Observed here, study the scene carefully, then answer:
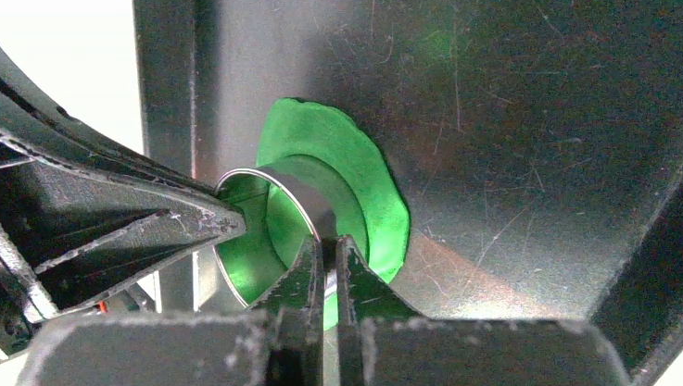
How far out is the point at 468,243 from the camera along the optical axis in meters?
0.130

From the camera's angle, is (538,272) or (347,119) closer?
(538,272)

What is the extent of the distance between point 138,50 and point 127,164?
0.099 metres

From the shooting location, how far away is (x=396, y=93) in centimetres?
12.8

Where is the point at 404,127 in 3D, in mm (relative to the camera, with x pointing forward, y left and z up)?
(130, -20, 21)

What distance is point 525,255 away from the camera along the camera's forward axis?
119mm

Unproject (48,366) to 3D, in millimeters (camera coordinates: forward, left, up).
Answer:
(32, 24, -14)

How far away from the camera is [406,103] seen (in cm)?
12.7

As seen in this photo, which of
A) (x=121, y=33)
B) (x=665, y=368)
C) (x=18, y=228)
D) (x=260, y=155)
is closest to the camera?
(x=665, y=368)

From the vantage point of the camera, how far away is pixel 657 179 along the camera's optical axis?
0.305 feet

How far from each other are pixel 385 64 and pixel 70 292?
0.467 feet

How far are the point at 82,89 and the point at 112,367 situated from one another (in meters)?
0.321

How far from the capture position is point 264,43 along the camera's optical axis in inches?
6.21

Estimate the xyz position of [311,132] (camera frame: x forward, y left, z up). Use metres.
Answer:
(0.153, 0.011, 0.023)

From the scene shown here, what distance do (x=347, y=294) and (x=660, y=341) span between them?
0.083 m

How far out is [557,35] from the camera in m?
0.096

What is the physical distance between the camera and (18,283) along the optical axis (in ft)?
0.441

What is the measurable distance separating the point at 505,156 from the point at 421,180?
0.029 metres

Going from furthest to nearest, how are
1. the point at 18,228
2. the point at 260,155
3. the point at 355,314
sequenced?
1. the point at 260,155
2. the point at 18,228
3. the point at 355,314

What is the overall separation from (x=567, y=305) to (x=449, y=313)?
40 mm

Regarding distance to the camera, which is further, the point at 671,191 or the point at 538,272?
the point at 538,272

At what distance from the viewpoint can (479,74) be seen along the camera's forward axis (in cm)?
11.1

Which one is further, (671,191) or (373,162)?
(373,162)
